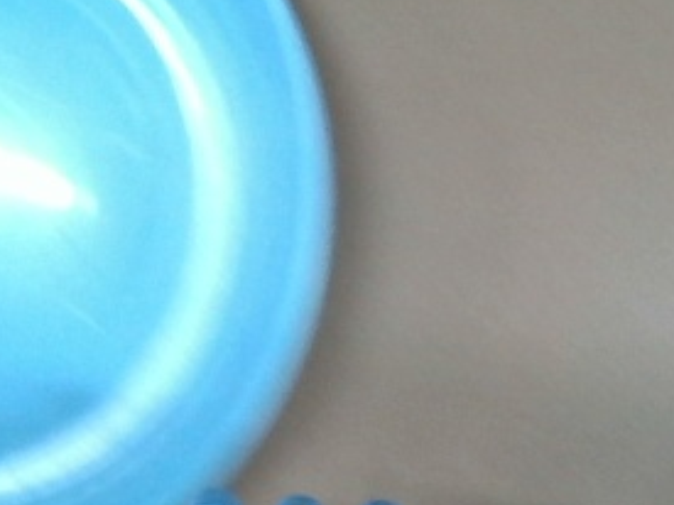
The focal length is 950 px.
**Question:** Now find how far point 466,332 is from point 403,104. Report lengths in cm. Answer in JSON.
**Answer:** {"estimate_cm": 6.0}

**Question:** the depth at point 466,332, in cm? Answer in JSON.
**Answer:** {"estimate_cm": 24.0}

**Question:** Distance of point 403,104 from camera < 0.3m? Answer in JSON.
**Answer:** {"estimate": true}

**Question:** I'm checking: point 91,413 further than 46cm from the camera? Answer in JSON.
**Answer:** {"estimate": false}

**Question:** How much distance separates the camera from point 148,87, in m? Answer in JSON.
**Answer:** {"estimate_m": 0.234}

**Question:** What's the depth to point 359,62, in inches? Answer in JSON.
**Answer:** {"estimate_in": 9.5}

